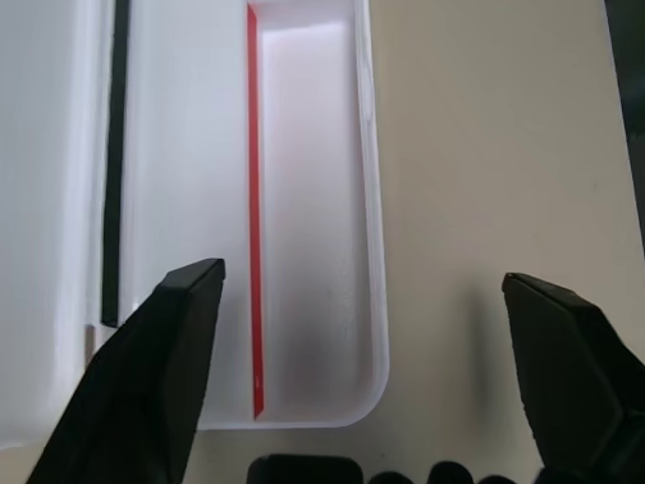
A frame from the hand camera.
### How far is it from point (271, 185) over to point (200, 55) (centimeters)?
About 5.5 cm

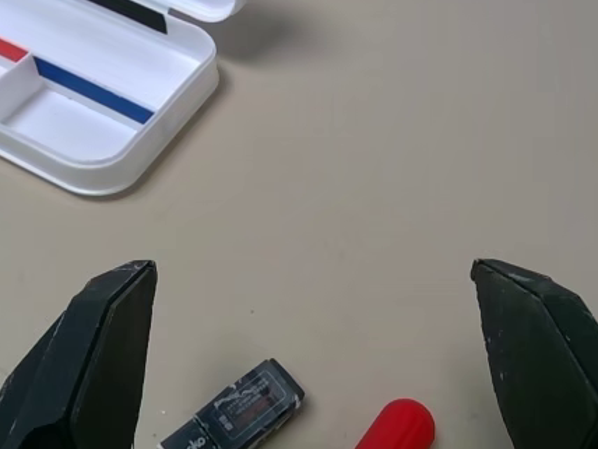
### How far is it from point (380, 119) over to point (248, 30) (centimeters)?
About 7.7 cm

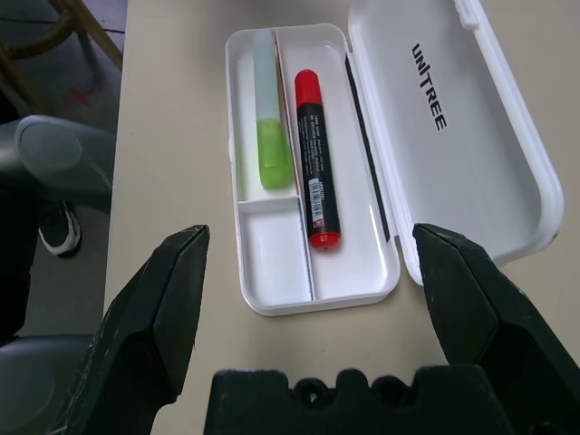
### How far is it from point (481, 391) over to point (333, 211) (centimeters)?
About 14.7 cm

